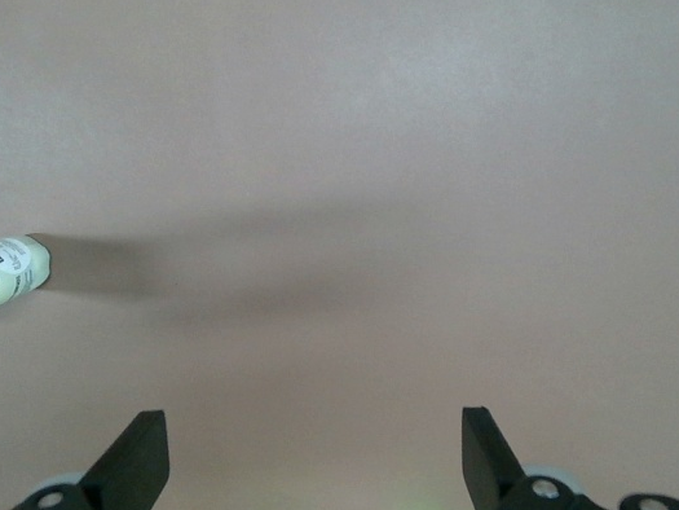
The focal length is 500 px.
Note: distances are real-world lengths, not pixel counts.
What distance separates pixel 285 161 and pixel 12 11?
0.359m

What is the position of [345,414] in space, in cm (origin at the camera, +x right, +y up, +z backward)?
(0.9, -21.2, -67.5)

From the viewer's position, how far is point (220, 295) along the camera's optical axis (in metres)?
0.643

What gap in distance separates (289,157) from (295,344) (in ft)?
0.788

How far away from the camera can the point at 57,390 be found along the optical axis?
68.8 centimetres

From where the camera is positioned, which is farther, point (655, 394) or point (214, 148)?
point (655, 394)

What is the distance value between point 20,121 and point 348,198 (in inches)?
16.11

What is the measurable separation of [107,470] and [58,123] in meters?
0.597

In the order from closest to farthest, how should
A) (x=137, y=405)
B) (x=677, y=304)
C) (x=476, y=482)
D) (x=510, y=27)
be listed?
1. (x=476, y=482)
2. (x=510, y=27)
3. (x=677, y=304)
4. (x=137, y=405)

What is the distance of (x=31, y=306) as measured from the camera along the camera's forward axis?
0.660 meters

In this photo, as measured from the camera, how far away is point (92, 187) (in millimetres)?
617

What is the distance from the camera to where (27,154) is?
2.006ft

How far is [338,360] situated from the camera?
65.7cm

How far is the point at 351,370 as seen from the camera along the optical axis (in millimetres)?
660

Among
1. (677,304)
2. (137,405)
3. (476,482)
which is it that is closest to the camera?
(476,482)

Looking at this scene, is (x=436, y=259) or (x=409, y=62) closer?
(x=409, y=62)

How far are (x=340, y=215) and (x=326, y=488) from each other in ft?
1.260

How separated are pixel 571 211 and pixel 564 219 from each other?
0.039ft

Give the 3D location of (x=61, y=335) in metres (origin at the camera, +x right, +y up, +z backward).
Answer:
(-0.367, -0.106, -0.668)

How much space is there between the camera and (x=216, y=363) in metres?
0.666

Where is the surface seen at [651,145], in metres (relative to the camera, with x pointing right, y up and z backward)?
(0.366, 0.128, -0.572)

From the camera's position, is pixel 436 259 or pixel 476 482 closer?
pixel 476 482

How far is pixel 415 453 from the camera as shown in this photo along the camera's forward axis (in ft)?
2.248
